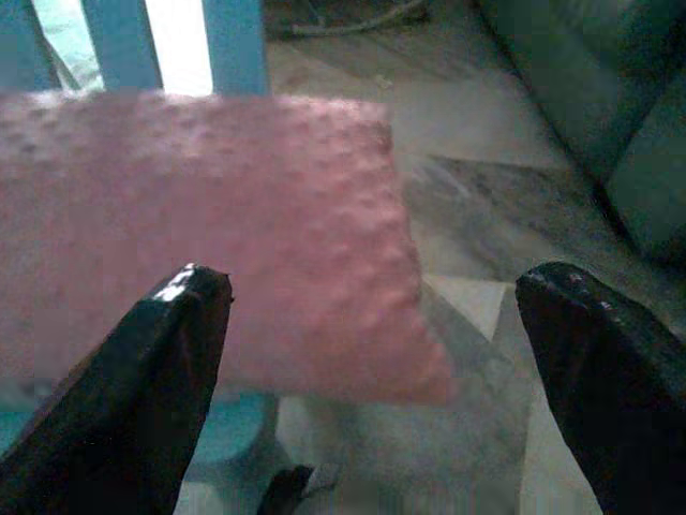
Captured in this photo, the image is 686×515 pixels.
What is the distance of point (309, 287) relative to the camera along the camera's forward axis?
0.210m

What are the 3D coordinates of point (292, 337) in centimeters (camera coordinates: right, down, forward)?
(-2.3, 3.8, 19.7)

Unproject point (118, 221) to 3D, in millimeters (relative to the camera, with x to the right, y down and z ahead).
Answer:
(-115, -16, 223)

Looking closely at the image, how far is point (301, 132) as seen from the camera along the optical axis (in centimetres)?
28.3

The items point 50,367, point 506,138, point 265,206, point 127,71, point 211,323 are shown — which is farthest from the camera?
point 506,138

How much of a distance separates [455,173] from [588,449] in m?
0.816

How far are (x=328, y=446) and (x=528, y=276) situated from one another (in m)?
0.481

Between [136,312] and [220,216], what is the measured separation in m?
0.162

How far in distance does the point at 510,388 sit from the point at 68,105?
22.43 inches

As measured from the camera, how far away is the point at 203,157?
254 millimetres

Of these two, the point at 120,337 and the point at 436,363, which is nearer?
the point at 120,337

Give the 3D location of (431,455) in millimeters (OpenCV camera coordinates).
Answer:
(105, 240, 515)

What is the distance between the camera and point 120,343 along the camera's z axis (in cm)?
6.5

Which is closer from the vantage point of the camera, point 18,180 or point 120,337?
point 120,337

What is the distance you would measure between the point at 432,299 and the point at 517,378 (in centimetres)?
15.9

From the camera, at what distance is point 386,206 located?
0.255 meters

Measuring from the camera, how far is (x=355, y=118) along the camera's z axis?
312mm

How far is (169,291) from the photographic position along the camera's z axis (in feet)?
0.258

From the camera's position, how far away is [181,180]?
0.241 metres

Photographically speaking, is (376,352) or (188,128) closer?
(376,352)

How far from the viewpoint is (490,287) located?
2.234 feet

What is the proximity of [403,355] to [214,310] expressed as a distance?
0.425 ft

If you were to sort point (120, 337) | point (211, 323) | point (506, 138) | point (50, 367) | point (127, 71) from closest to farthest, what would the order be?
point (120, 337) < point (211, 323) < point (50, 367) < point (127, 71) < point (506, 138)
